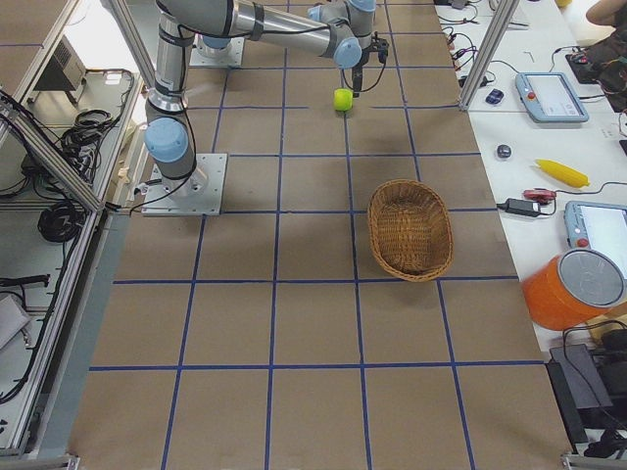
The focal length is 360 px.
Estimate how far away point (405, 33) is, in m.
1.653
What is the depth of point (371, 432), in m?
0.870
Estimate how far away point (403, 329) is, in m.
0.988
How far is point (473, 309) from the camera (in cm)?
101.4
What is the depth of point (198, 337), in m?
0.984
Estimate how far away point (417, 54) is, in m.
1.582
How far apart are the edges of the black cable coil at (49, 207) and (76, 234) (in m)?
0.236
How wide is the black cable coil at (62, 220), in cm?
22.2
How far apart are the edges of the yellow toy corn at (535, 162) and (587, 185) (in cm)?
18.8
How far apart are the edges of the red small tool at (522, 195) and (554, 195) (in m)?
0.102
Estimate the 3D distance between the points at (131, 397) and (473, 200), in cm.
115.3
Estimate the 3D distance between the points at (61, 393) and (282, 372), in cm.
136.6
